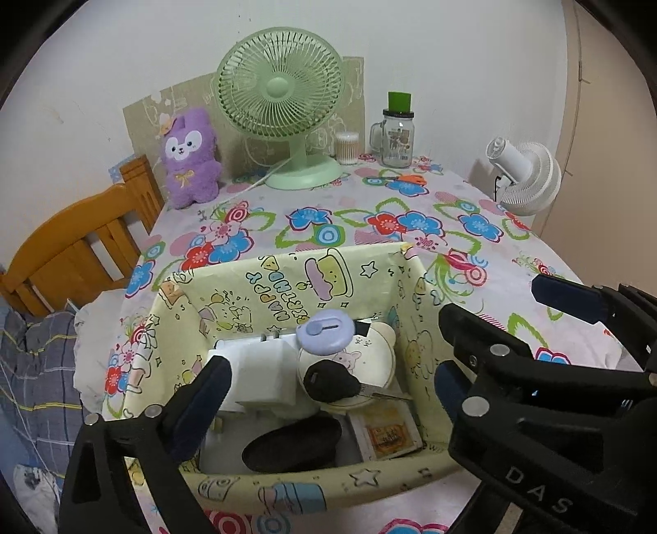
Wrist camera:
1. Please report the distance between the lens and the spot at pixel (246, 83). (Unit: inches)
11.1
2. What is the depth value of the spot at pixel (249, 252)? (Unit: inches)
13.3
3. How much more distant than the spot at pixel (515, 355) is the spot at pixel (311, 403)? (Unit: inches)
4.2
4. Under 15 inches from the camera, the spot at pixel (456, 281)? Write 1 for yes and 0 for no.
1
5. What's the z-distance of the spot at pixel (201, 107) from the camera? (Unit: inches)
16.0
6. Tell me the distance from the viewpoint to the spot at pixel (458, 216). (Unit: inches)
15.0
